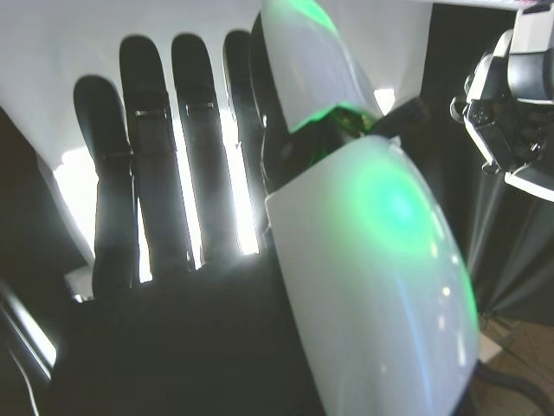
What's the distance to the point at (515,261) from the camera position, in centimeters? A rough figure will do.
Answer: That's 61 centimeters.
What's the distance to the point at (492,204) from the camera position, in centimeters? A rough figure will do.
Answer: That's 54 centimeters.
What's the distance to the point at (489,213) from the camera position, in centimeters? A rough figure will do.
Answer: That's 55 centimeters.
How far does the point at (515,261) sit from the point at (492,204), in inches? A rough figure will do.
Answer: approx 7 inches
